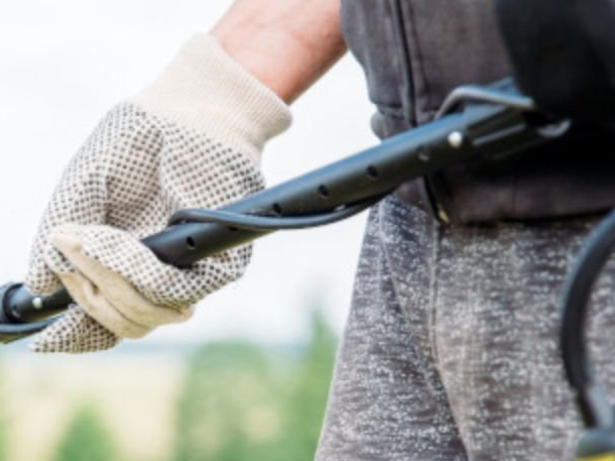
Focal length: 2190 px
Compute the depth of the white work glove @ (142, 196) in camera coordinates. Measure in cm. 104.2
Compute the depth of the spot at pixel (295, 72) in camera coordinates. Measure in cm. 104.2
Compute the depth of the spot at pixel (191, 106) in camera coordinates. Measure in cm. 102.6
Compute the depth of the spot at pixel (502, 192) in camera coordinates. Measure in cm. 85.5
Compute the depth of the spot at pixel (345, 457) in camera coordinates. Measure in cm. 99.2
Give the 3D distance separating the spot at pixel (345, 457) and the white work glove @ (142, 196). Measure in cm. 15.8
